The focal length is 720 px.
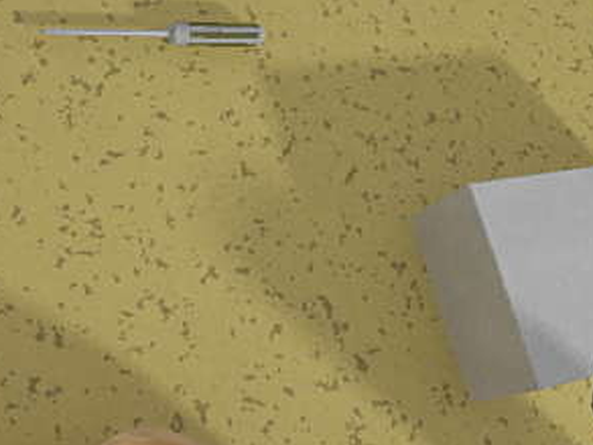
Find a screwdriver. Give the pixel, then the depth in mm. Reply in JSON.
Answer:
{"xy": [183, 33], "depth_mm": 362}

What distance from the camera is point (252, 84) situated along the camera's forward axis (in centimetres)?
38.2

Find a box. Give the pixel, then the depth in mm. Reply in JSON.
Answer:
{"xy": [583, 269], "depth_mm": 363}

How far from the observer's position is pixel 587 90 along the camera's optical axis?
48.3 cm

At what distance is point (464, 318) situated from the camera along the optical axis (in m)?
0.365

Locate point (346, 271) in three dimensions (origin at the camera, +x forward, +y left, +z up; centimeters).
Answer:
(36.5, -2.3, -2.5)

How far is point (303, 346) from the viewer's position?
34.1 centimetres

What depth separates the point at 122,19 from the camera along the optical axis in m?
0.363

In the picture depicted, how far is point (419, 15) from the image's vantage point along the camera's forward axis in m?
0.448

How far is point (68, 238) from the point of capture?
0.310 metres

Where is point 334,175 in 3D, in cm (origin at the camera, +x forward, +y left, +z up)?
(38.3, -1.8, 2.3)

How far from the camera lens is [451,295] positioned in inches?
14.61
